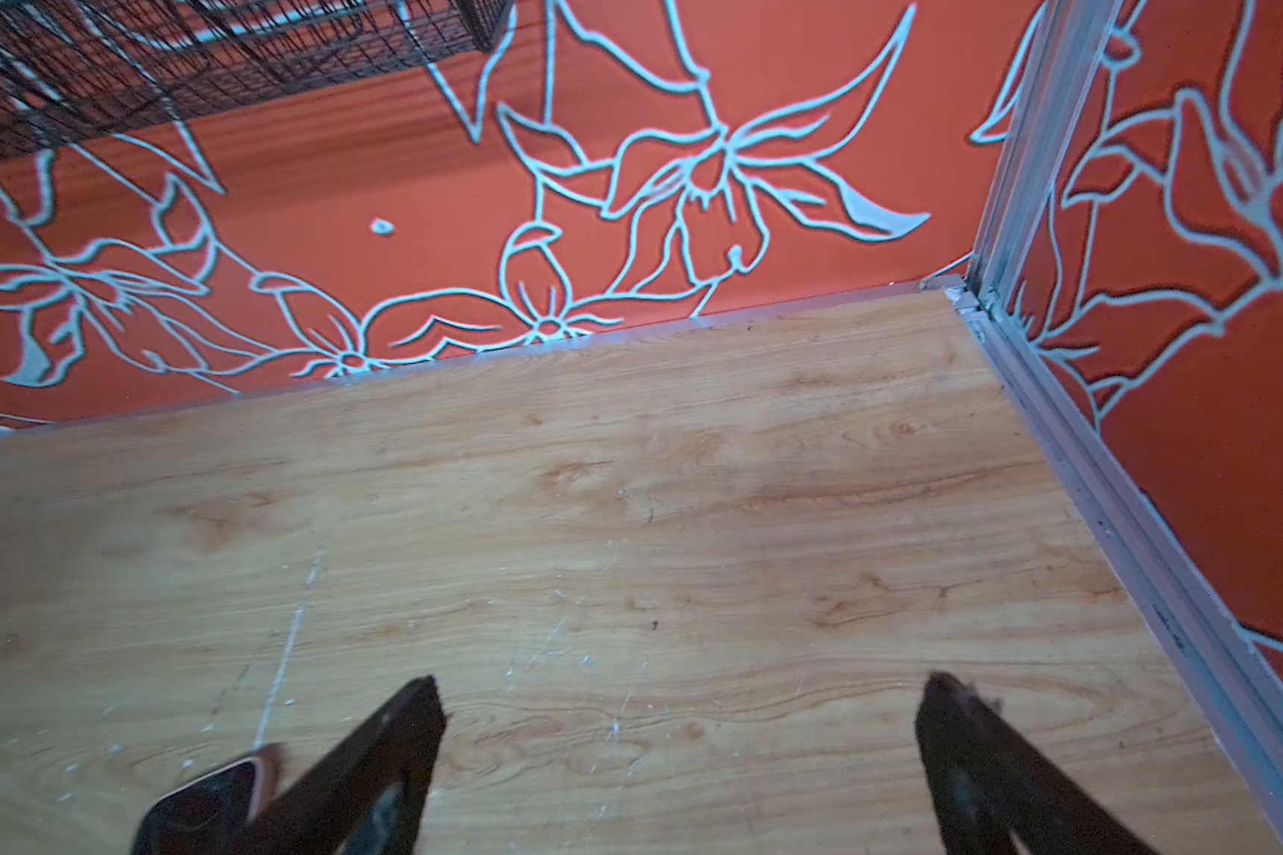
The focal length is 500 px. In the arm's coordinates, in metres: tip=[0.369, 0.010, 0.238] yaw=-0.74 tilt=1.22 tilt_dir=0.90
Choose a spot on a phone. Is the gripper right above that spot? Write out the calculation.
Phone: at (203, 812)
Going straight down, the gripper lands at: (762, 832)
Gap right in the image ≈ -0.321 m
Gap up in the image ≈ 0.016 m
Image right, in the arm's axes = (cos(yaw), sin(yaw)) = (cos(-0.74), sin(-0.74)) = (0.738, -0.674)
Image up, in the arm's axes = (-sin(yaw), cos(yaw)) = (0.674, 0.738)
Move = gap right · image right + gap up · image up = -0.321 · (0.738, -0.674) + 0.016 · (0.674, 0.738) = (-0.226, 0.228) m
New position = tip + move = (0.369, 0.010) + (-0.226, 0.228) = (0.143, 0.238) m
Distance to move = √((-0.226)² + 0.228²) = 0.321 m
Lined up (within 0.02 m)? 0.321 ≥ 0.02, so no
